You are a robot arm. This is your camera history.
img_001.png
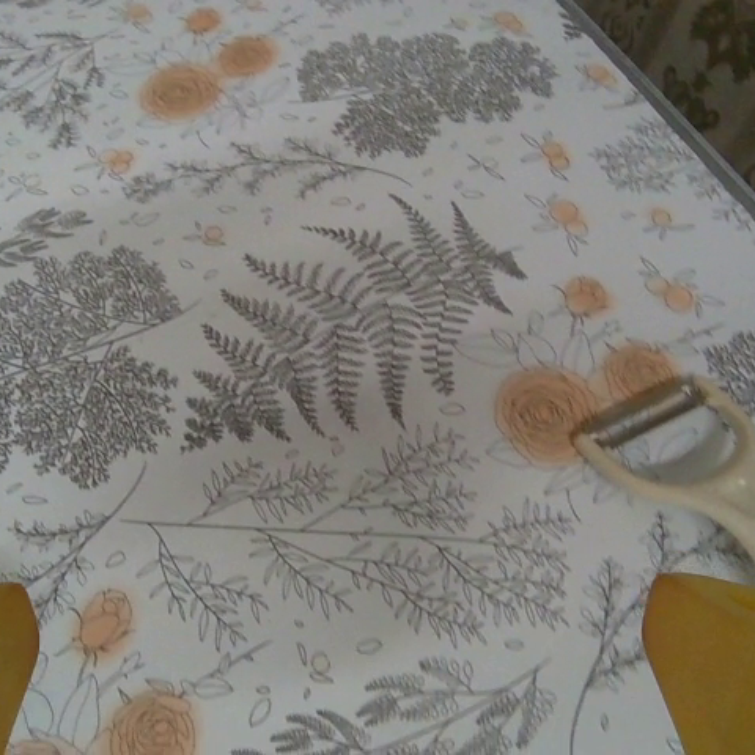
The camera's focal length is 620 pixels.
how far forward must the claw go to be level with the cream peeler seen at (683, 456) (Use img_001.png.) 0.121 m
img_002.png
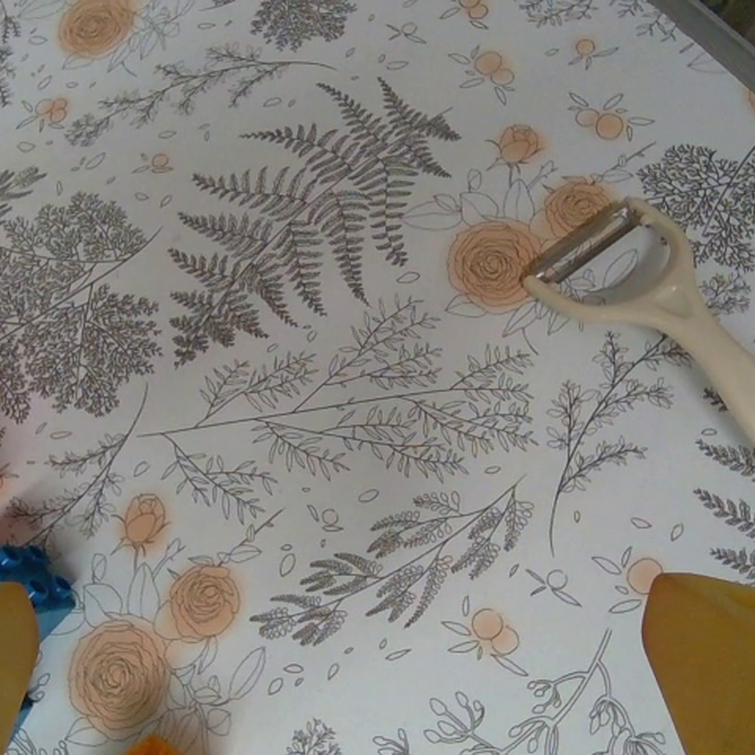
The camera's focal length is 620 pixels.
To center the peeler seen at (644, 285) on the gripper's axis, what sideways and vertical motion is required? 0.118 m right, 0.005 m up
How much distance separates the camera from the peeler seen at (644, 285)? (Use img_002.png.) 0.233 m
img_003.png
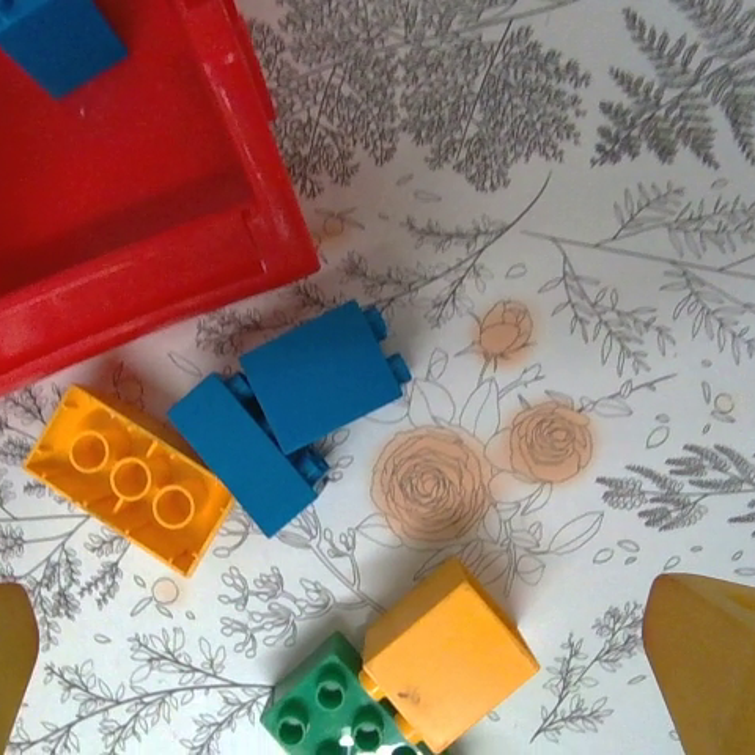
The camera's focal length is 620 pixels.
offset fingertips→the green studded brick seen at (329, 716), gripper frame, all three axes 0.002 m left, 0.098 m down, 0.053 m forward
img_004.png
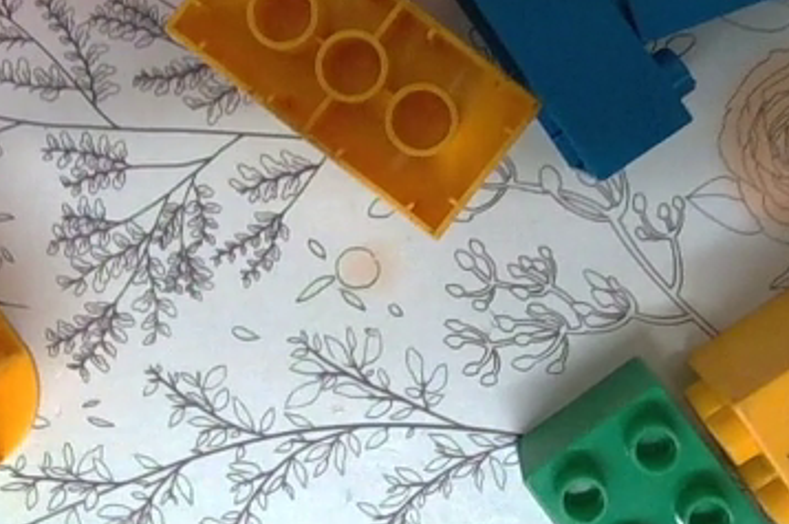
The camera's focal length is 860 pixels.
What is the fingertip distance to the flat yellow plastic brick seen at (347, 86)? 0.082 m
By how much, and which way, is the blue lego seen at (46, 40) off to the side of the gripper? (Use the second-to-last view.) 0.090 m left
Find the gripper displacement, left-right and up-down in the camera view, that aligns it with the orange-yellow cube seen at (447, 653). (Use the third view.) 0.031 m right, 0.069 m down
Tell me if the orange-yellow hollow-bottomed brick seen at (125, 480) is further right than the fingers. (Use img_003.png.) No
